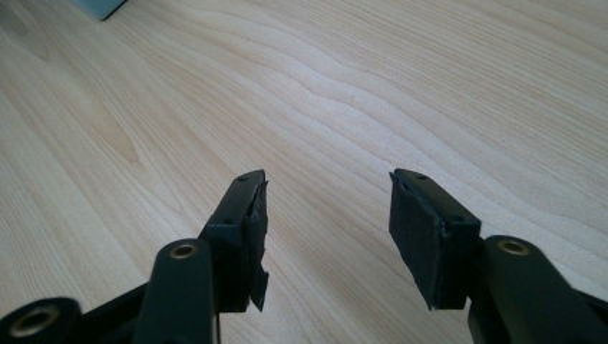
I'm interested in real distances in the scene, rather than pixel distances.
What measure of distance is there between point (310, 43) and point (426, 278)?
0.577 feet

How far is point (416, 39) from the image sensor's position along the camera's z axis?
196 mm

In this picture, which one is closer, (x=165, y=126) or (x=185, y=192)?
(x=185, y=192)

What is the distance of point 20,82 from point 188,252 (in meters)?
0.286

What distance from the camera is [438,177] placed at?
16.2cm

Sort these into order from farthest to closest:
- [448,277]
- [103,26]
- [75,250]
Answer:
[103,26] > [75,250] > [448,277]

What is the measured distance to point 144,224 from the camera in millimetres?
183

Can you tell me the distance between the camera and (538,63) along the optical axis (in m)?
0.175

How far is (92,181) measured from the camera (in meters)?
0.201

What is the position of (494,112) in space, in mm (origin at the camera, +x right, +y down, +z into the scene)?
(104, -32, 170)

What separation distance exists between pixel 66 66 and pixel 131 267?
0.591 ft

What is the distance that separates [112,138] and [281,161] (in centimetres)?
12.2

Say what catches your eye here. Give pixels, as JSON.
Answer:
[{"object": "basket", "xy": [99, 6]}]

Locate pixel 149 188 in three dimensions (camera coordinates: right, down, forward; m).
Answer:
(-0.094, 0.010, 0.191)

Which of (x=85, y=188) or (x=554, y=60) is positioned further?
(x=85, y=188)

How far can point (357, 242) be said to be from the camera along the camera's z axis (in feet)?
0.517

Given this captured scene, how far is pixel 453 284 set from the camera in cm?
7.3

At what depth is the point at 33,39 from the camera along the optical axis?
0.873 ft
